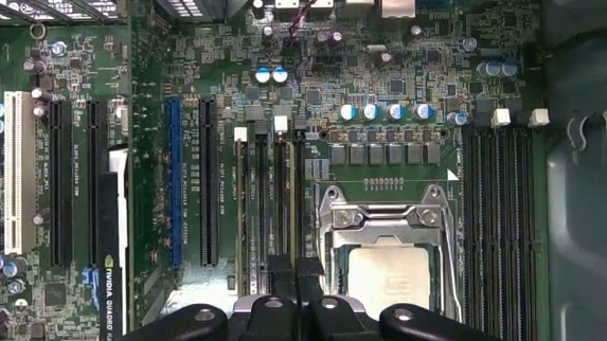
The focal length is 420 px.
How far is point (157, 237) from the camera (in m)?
0.192
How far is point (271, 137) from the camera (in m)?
0.229
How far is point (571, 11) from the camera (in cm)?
20.6
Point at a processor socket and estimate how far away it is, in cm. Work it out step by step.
Pixel: (385, 268)
Edges: (318, 252), (454, 252)
Apparent size = 454 - 318 = 136 px
Real size ≈ 7.4 cm
Distance from the camera = focal length * real size / apparent size = 420 * 7.4 / 136 = 22.9 cm
